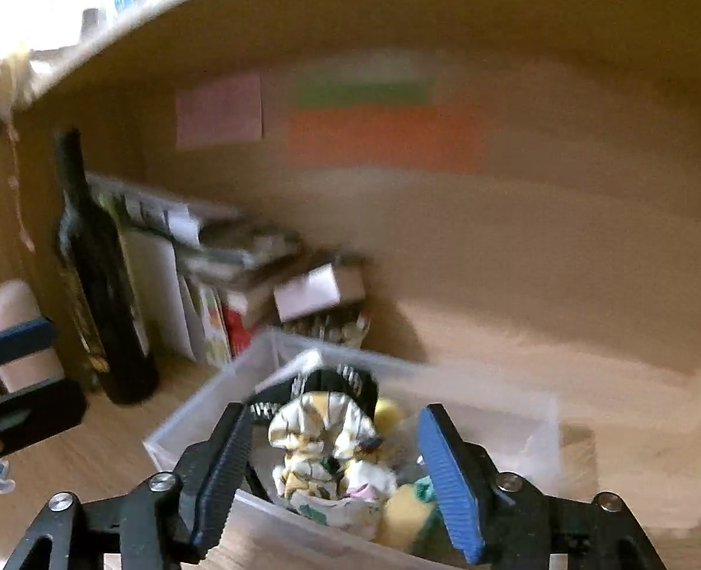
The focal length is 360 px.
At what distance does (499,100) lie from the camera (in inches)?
10.96

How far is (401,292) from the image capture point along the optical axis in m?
0.396

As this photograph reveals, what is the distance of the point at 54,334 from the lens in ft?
0.505

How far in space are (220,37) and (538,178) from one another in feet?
0.979

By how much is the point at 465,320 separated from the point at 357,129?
0.754 feet

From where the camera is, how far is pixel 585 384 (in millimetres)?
334

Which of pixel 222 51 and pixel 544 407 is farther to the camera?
pixel 222 51

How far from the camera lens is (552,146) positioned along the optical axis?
0.899 feet

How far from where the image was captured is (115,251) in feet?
0.962

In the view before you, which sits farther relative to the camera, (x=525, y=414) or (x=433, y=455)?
(x=525, y=414)

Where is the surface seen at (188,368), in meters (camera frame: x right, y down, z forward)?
(-0.195, 0.098, 0.396)

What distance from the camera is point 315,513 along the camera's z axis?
15.6 centimetres

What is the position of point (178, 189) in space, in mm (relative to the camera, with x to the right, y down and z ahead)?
(-245, -144, 469)

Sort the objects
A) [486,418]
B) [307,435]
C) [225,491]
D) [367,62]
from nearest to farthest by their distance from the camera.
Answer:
[225,491] → [307,435] → [486,418] → [367,62]

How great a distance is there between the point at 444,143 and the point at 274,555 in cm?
37.0

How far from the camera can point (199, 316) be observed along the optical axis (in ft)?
1.233

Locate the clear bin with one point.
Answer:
(320, 545)

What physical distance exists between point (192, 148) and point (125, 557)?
0.488 m
